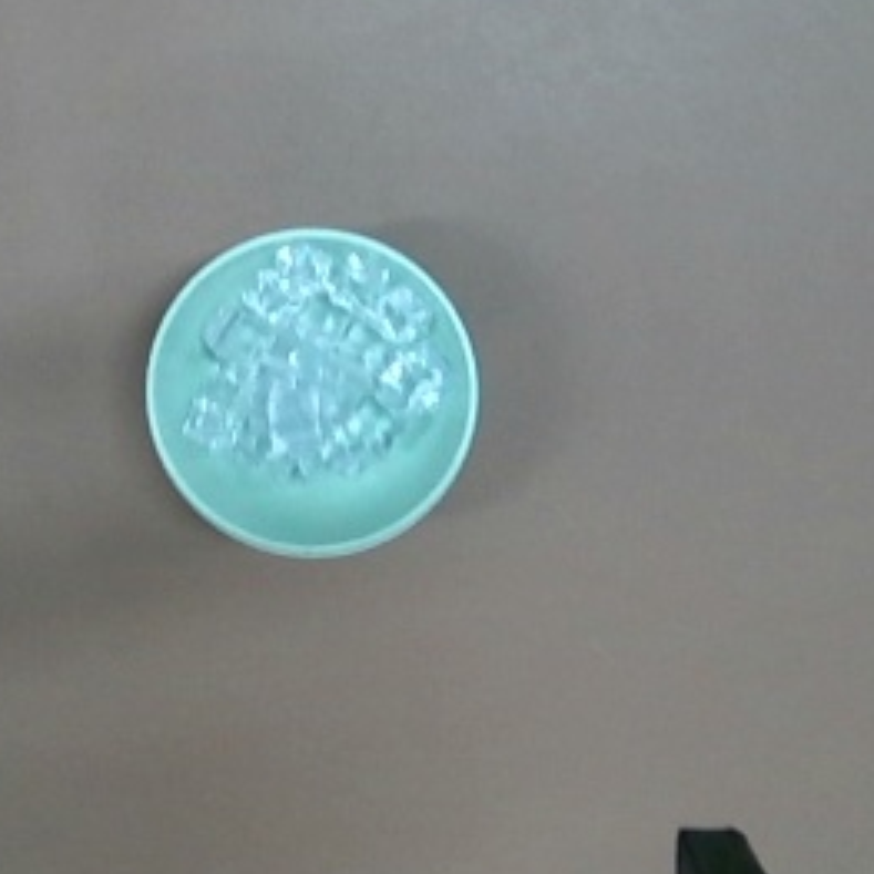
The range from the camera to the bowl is 54 centimeters.
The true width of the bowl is 14 centimeters.
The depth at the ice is 54 centimeters.
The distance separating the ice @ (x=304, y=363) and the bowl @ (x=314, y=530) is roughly 7 centimeters.
